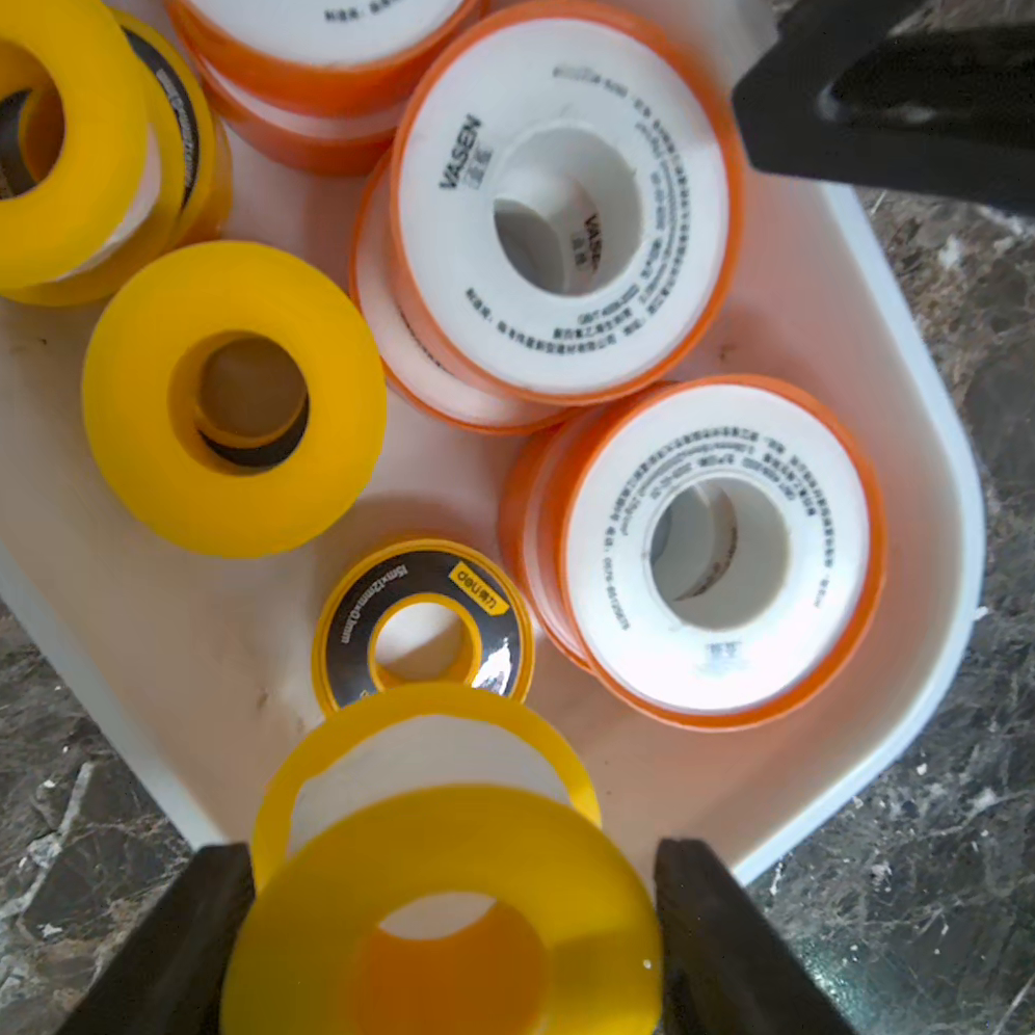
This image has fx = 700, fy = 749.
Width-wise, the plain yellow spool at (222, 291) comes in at 5.8 centimeters.
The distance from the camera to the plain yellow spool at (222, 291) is 13.6 centimeters.
